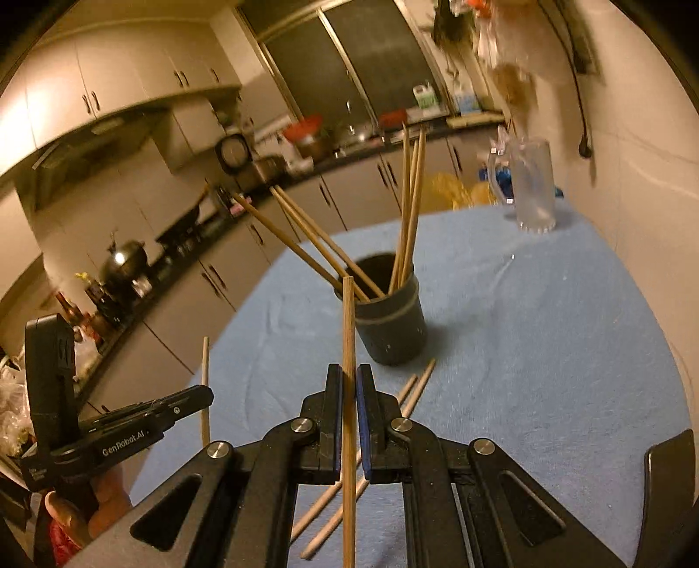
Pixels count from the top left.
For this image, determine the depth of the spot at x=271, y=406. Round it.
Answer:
31 cm, roughly.
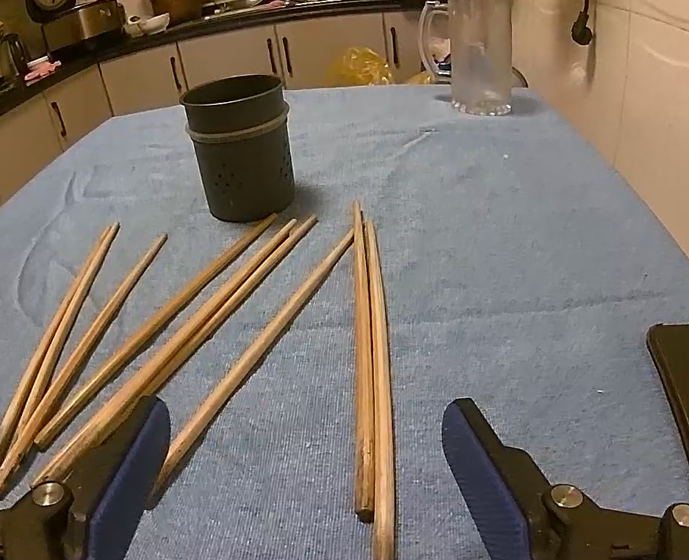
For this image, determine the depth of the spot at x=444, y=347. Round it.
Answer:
23 cm, roughly.
